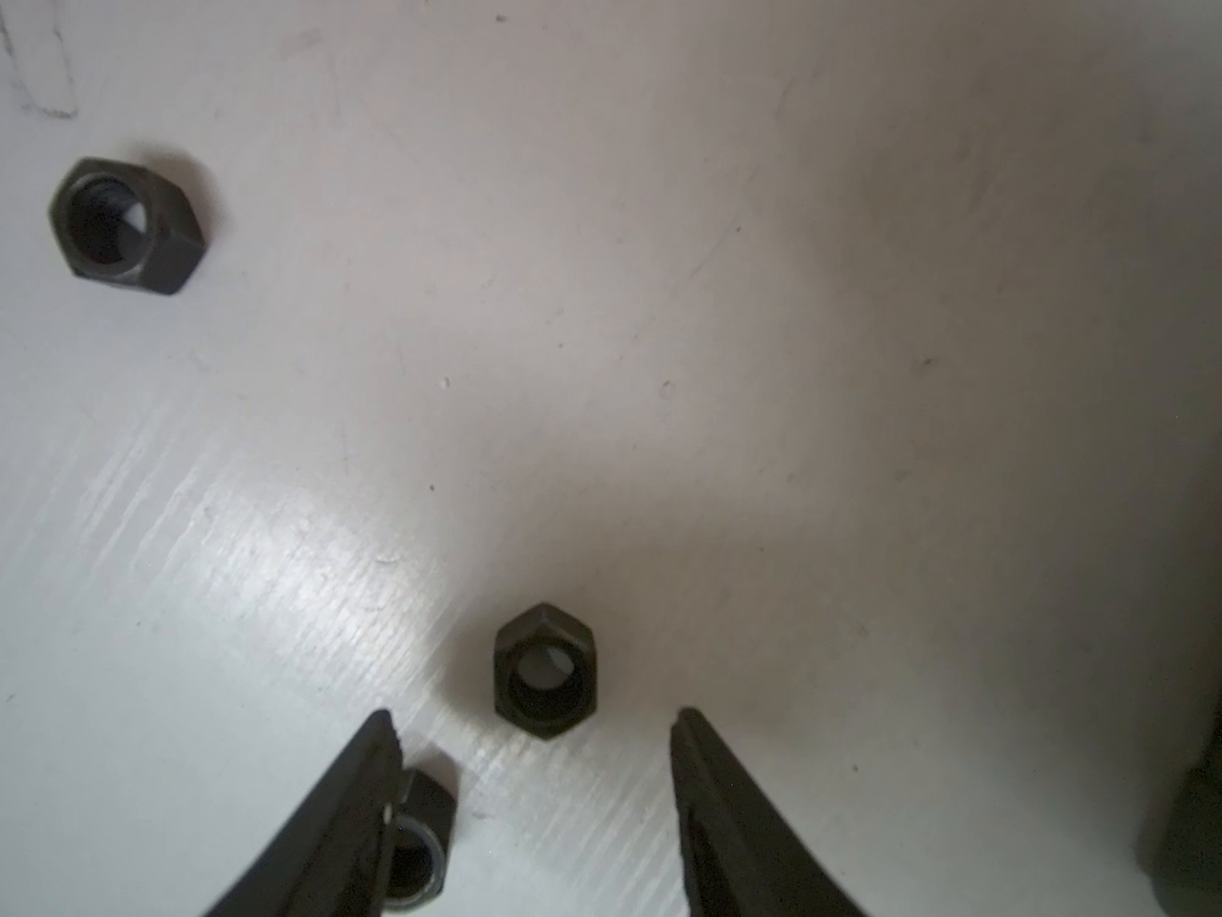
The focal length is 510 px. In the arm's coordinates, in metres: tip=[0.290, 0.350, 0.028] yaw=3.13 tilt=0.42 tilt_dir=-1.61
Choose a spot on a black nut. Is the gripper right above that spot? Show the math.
Black nut: pixel (543, 671)
Going straight down, the gripper lands at: (530, 712)
Error right in the image ≈ 0.003 m
Error up in the image ≈ 0.004 m
Image right, in the arm's axes = (cos(yaw), sin(yaw)) = (cos(3.13), sin(3.13)) = (-1.000, 0.012)
Image up, in the arm's axes = (-sin(yaw), cos(yaw)) = (-0.012, -1.000)
Move = error right × image right + error up × image up = 0.003 × (-1.000, 0.012) + 0.004 × (-0.012, -1.000) = (-0.003, -0.004) m
New position = tip + move = (0.290, 0.350) + (-0.003, -0.004) = (0.287, 0.346) m
Distance to move = √((-0.003)² + (-0.004)²) = 0.005 m
Lined up (within 0.02 m)? 0.005 < 0.02, so yes
